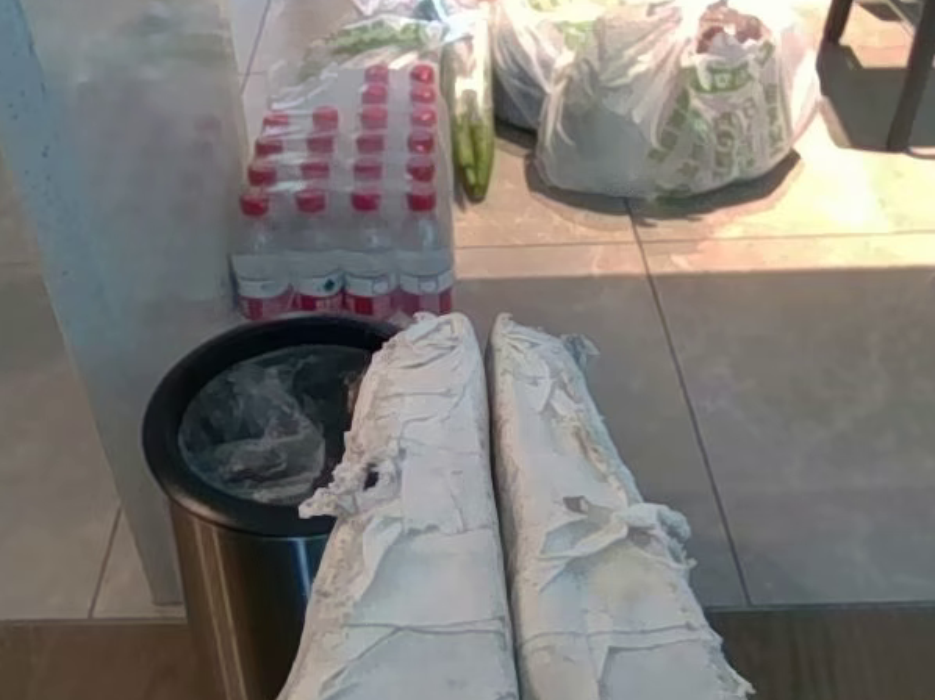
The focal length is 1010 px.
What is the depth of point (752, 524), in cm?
100.3
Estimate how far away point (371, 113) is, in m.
1.276
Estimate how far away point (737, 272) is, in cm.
133.4
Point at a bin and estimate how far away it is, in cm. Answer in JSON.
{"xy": [252, 546], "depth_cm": 59.8}
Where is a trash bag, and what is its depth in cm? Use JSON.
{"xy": [682, 97], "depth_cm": 134.8}
